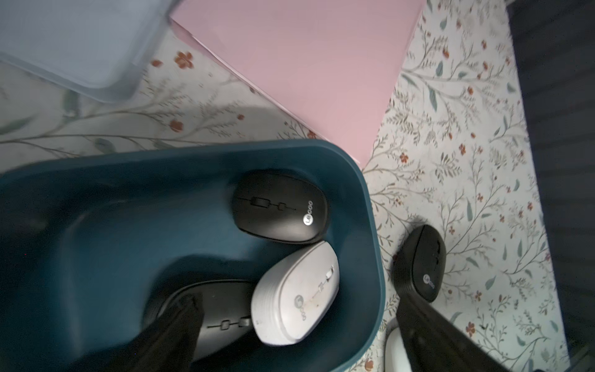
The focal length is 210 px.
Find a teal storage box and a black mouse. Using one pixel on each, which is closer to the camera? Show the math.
Teal storage box: at (112, 223), depth ≈ 16.1 cm
Black mouse: at (279, 205), depth ≈ 18.3 cm
Compare the depths: 16.1 < 18.3
Closer: teal storage box
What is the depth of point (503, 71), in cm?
39.4
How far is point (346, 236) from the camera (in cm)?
20.4
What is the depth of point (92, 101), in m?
0.17
